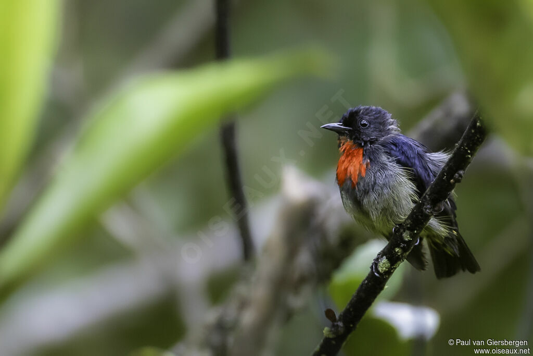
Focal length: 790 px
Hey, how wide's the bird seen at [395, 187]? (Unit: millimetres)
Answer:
45
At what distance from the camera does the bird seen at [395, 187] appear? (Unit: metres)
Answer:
0.328
